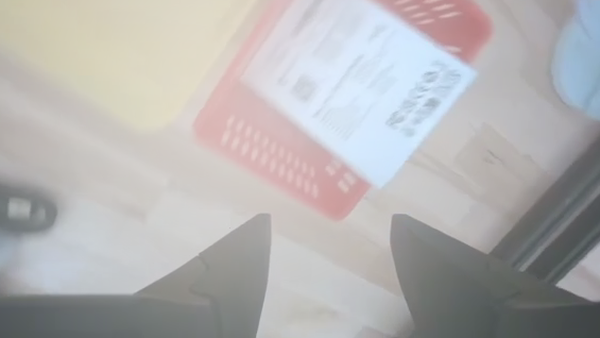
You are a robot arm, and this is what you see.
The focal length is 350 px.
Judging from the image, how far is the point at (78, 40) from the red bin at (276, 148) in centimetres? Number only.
14.4

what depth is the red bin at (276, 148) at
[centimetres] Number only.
22.5

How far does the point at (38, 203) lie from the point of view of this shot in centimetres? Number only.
23.8

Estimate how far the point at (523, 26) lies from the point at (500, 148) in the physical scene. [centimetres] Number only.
9.9

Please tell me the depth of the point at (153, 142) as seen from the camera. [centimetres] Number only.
24.9

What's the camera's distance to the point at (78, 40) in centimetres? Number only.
21.7

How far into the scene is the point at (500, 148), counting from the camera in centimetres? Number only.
29.9

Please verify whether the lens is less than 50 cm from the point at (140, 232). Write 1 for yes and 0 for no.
1

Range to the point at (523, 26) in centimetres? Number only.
26.2

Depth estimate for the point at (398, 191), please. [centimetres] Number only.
29.8

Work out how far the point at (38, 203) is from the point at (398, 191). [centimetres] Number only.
27.4

